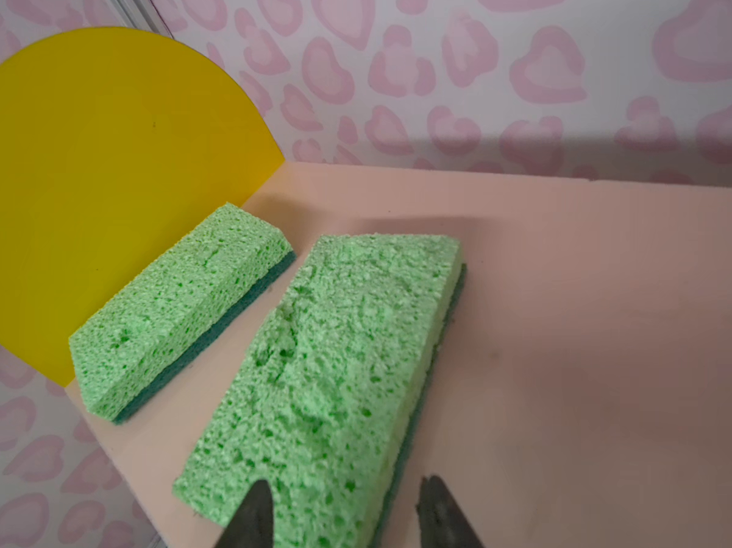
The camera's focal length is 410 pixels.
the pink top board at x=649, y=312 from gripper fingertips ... 11.2 cm.
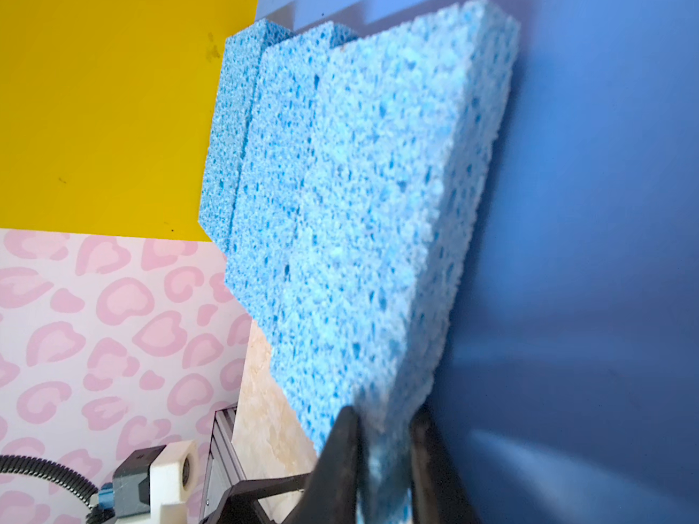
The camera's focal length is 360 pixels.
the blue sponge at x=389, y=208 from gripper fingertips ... 5.4 cm.
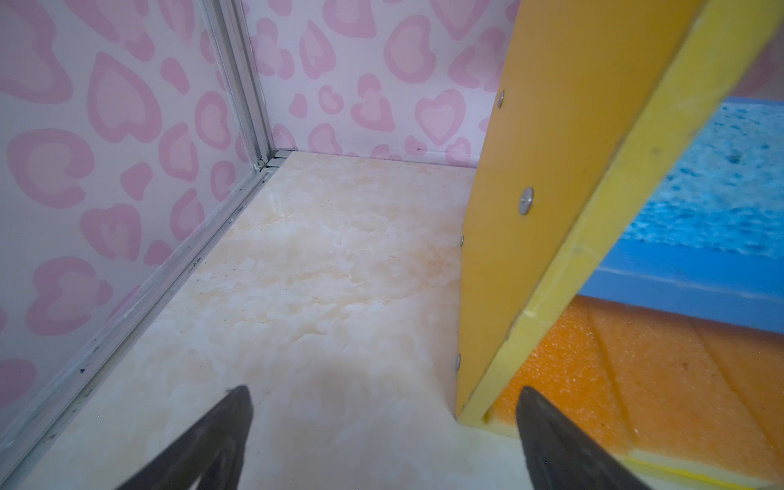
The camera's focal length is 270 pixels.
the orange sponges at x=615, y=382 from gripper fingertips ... 16.5 cm.
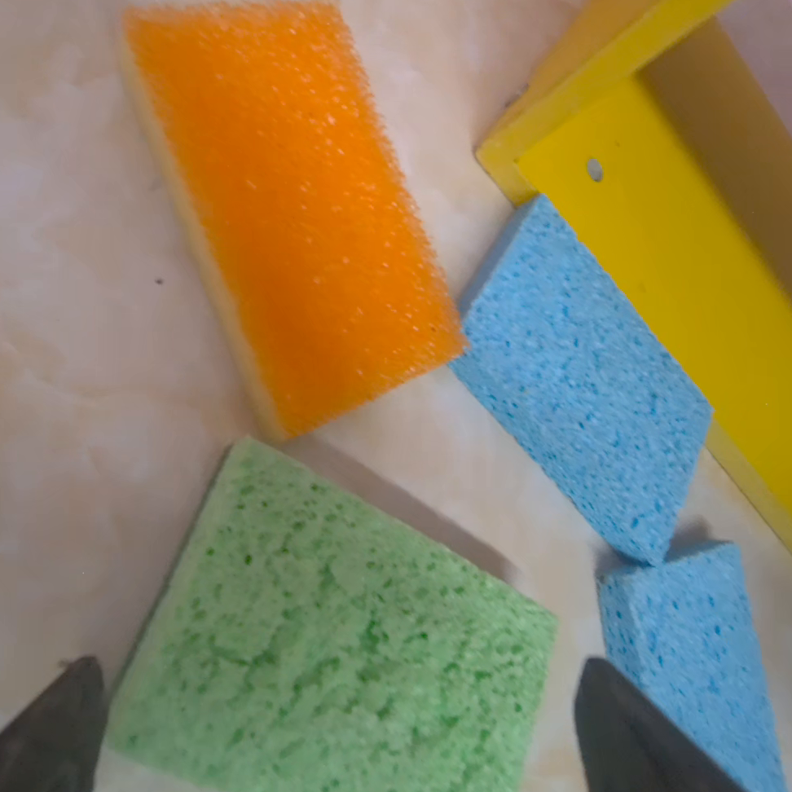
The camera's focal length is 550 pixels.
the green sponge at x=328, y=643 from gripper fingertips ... 5.0 cm.
